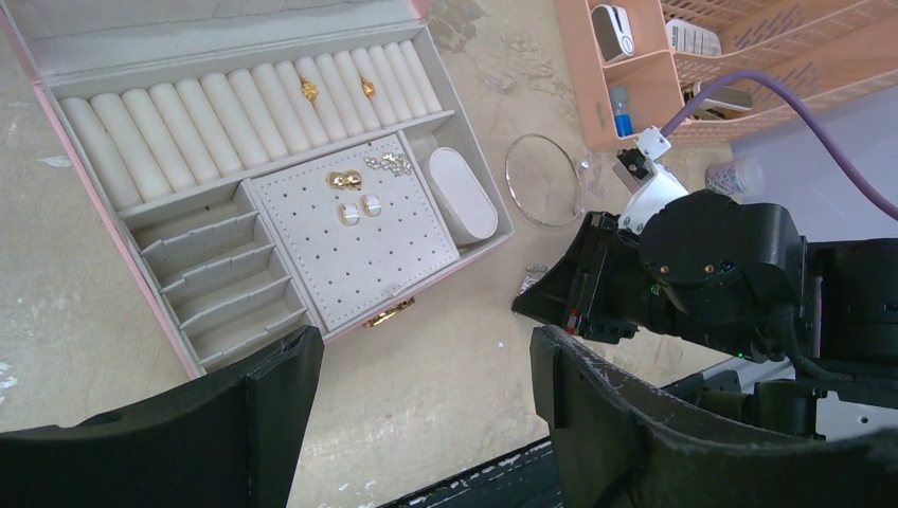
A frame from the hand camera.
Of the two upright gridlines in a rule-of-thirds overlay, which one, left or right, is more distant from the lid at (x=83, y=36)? right
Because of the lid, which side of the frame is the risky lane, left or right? left
